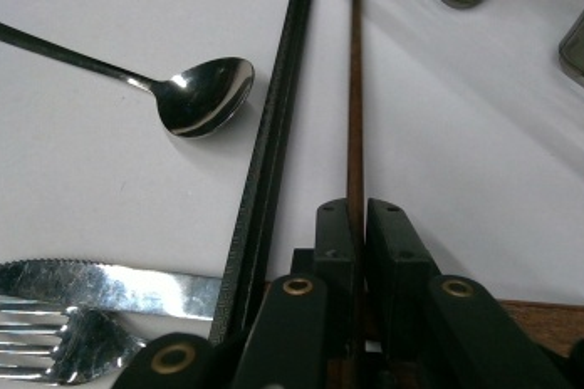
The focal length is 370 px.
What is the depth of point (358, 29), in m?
0.152
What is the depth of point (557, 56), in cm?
14.2
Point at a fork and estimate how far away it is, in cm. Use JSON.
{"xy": [96, 347], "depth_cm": 10.9}
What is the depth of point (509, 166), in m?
0.127
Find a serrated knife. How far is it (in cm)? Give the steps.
Position in the image: (106, 287)
Endpoints: (89, 306), (95, 261)
Apparent span = sqrt((95 - 89)^2 + (306 - 261)^2) = 45 px
Real span: about 1.5 cm
Depth = focal length * real span / apparent span = 370 * 1.5 / 45 = 12.3 cm
